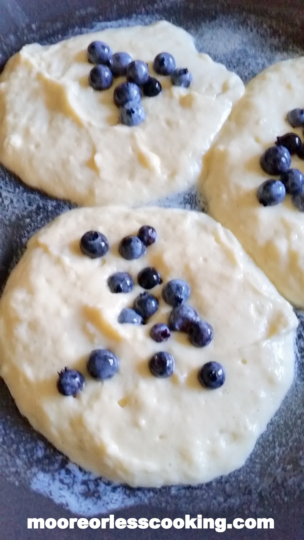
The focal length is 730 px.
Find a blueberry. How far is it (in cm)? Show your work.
Position in the image: (102, 364)
Edge pixels: (90, 353), (114, 375)
Span in pixels = √((114 − 90)² + (375 − 353)²) = 33 px
Physical span ≈ 1.3 cm
Depth = focal length × physical span / span in pixels = 730 × 1.3 / 33 = 28.8 cm
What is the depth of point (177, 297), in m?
0.31
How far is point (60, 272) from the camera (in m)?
0.32
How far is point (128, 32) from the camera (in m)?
0.37
